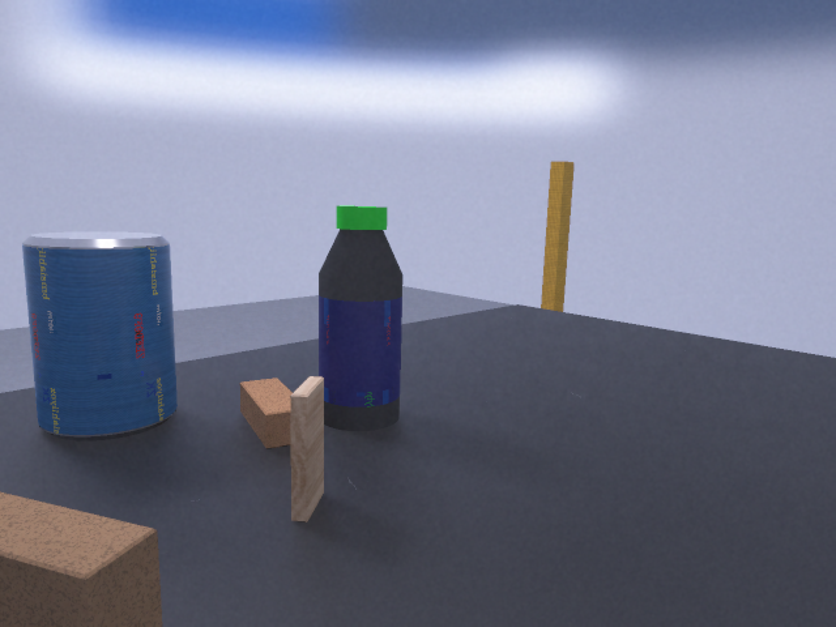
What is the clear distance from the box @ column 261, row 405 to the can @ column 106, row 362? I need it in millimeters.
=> 38 millimetres.
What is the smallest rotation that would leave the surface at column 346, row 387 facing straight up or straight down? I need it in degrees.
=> 90 deg.
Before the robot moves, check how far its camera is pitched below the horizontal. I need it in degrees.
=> 11 deg.
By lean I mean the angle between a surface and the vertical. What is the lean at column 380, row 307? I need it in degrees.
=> 0 deg.
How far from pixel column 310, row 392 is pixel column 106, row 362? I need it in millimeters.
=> 143 millimetres.
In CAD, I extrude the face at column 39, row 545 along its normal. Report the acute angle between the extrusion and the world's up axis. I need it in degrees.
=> 0 deg.
